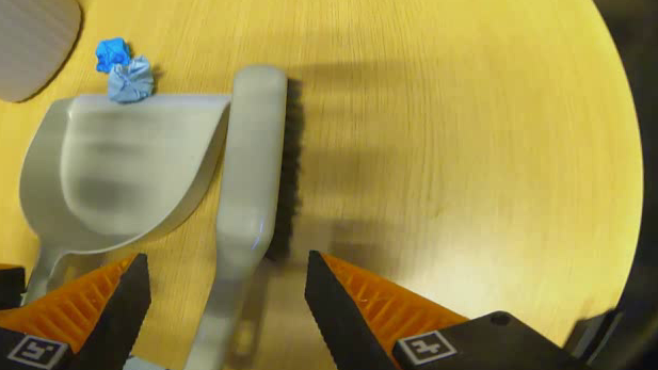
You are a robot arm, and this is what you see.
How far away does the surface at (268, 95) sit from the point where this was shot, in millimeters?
197 millimetres
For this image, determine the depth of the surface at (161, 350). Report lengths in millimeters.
224 millimetres
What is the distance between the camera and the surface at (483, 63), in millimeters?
240 millimetres
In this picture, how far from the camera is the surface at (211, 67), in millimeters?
261 millimetres
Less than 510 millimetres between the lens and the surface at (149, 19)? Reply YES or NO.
YES
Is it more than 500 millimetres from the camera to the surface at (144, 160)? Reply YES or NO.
NO
